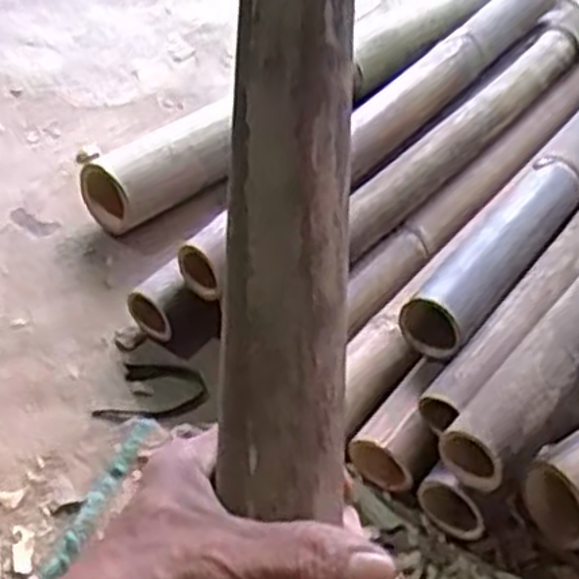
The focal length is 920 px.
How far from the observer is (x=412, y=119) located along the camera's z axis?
95.1cm

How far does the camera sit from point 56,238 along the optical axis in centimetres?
88.5

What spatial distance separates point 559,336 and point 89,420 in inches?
14.51

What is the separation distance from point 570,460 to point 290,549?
35.3cm

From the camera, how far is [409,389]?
0.726 m

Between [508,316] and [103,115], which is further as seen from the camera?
[103,115]

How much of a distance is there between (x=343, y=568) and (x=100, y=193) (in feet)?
1.882

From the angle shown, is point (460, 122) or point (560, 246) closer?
point (560, 246)

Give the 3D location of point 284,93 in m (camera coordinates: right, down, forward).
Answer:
(-0.002, -0.082, 0.380)

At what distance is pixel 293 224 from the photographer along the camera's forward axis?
1.230 feet

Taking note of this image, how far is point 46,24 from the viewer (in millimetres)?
1151

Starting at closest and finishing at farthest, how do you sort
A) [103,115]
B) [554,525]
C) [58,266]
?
[554,525] → [58,266] → [103,115]

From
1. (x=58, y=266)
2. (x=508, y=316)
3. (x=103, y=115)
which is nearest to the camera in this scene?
(x=508, y=316)

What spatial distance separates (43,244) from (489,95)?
48.5 cm

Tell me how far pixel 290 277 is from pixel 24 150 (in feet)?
2.238

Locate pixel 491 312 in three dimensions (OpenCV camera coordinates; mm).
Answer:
(161, 18, 738)

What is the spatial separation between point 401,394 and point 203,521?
0.383 metres

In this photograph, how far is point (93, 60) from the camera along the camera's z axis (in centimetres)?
112.1

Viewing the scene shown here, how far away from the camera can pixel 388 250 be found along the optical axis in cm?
82.9

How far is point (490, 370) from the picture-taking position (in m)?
0.674

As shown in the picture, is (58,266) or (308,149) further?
(58,266)

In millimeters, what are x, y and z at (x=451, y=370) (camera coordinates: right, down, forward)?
(121, 60, 692)

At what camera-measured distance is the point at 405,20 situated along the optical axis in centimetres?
109.9
